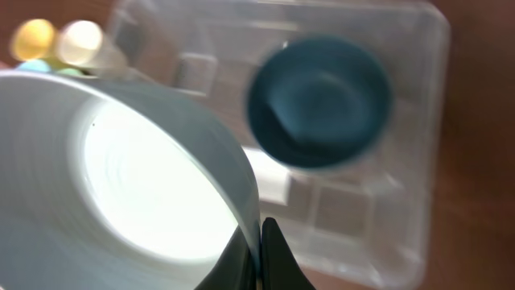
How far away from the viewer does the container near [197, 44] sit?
about 46 centimetres

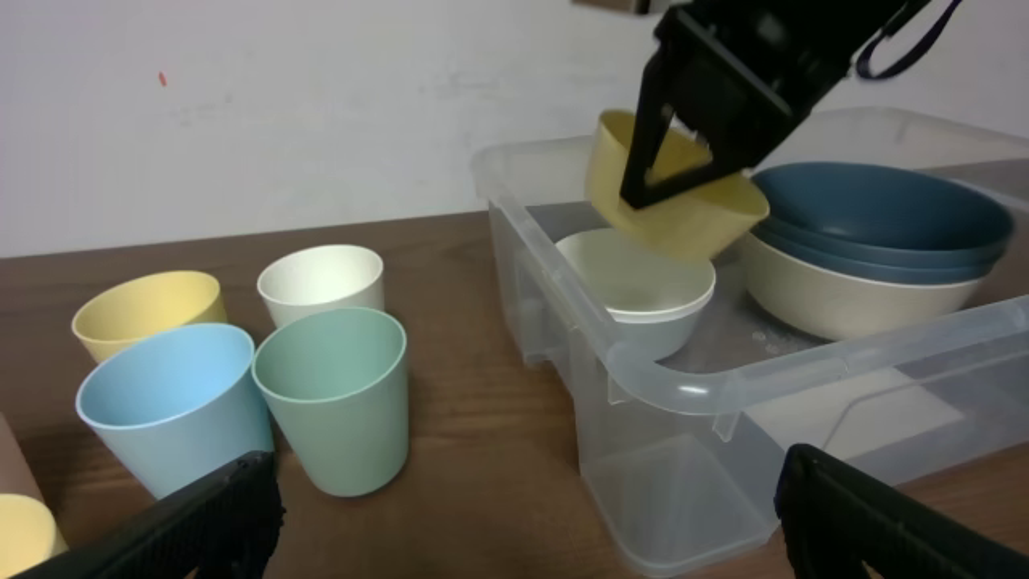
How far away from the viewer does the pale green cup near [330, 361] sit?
about 31 centimetres

